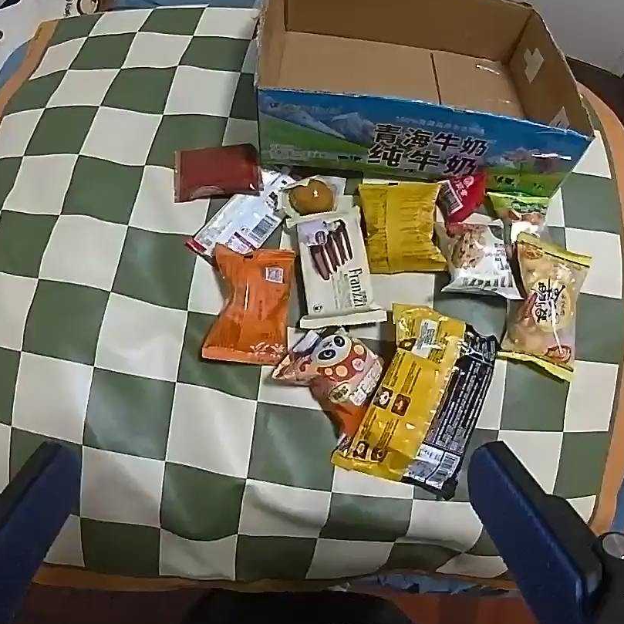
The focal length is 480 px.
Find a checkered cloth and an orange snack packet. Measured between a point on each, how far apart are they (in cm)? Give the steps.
Checkered cloth: pixel (77, 309), depth ≈ 36.3 cm
Orange snack packet: pixel (249, 330), depth ≈ 34.8 cm
Gap across the image ≈ 14.1 cm
Depth gap = 36.3 − 34.8 = 1.5 cm
Distance = √(gap across the image² + depth gap²) = √(14.1² + 1.5²) = 14.2 cm
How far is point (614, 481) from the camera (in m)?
0.315
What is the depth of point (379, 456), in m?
0.327
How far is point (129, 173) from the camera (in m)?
0.410
